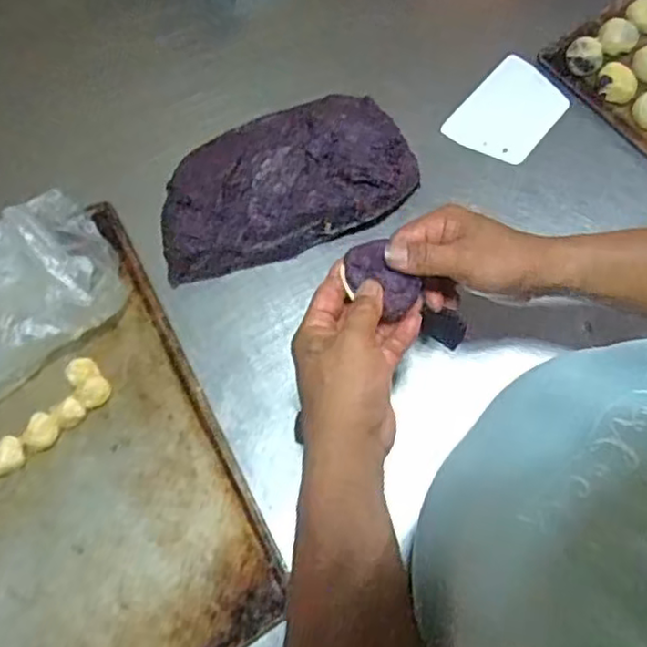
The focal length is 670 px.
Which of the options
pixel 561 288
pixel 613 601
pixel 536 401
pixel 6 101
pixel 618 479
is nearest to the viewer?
pixel 613 601

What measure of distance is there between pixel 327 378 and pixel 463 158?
1.365 ft

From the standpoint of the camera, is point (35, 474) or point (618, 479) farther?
point (35, 474)

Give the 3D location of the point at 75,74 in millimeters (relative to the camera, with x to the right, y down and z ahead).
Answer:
(-324, -335, 906)

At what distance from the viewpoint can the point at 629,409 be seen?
0.316m

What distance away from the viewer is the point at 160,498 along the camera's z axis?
26.49 inches

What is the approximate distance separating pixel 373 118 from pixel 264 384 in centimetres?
30.3

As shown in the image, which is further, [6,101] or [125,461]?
[6,101]

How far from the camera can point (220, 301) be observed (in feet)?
2.394

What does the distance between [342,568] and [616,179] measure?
55.0 cm

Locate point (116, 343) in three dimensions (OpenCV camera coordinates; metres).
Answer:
(-0.198, 0.012, 0.720)

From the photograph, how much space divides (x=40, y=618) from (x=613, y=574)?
0.563m

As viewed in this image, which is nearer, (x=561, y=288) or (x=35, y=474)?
(x=561, y=288)

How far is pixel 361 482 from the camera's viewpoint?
0.426 meters

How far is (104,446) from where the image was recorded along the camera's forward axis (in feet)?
2.278

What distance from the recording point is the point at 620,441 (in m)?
0.298

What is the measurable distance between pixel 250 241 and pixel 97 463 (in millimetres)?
242

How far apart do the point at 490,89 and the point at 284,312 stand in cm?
36.9

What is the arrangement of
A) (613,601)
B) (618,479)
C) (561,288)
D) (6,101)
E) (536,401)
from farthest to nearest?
(6,101)
(561,288)
(536,401)
(618,479)
(613,601)

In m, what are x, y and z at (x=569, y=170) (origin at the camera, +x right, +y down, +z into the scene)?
(0.291, -0.179, 0.736)

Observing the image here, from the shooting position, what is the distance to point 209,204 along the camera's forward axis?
0.696 metres

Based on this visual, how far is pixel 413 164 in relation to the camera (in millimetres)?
715

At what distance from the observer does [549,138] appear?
740 millimetres
